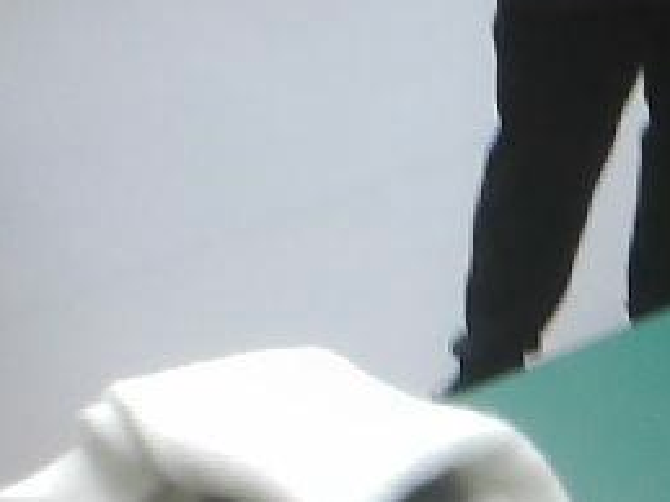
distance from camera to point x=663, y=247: 1.83 m.
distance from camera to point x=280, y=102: 3.07 m.
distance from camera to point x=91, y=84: 3.35 m.
